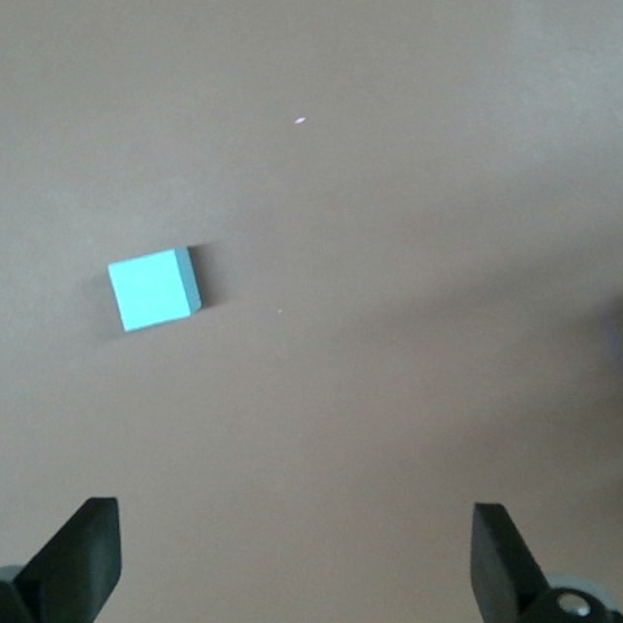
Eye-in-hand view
As viewed from the wrist camera, by how much is the blue block seen at (153, 285) above or below the gripper's line? Answer in mm. Answer in JSON. Use signs: + is down. -> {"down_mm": -51}
How far must I push the gripper forward so the fingertips line up with the blue block seen at (153, 285)? Answer in mm. Answer in JSON. -> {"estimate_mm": 355}
Determine whether the blue block seen at (153, 285) is positioned to the right of the gripper in the frame. Answer in JSON. -> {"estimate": false}
